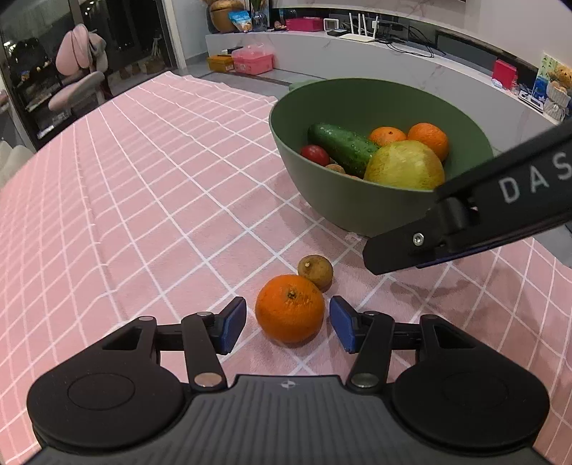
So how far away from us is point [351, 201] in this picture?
6.6 inches.

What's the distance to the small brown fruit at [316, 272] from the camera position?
7.2 inches.

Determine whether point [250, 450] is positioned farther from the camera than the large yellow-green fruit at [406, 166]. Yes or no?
No.

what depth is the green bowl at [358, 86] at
10.4 inches.

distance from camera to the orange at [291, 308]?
5.7 inches.

